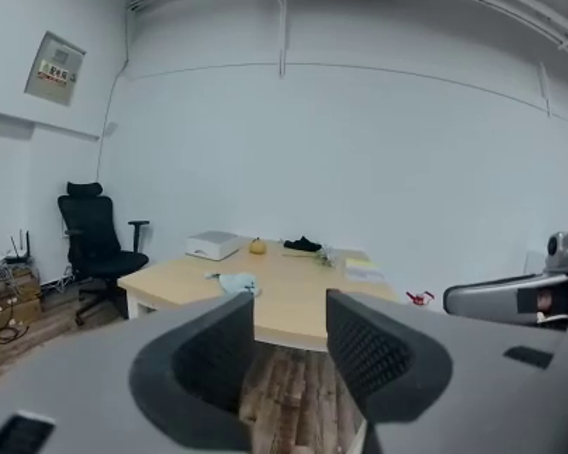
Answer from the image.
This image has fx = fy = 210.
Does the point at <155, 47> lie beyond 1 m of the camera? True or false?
true
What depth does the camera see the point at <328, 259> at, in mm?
1094
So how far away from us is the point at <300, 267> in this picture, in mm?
1061
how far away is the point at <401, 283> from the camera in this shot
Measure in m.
1.464
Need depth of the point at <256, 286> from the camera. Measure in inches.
28.5
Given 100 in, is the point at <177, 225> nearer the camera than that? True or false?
true
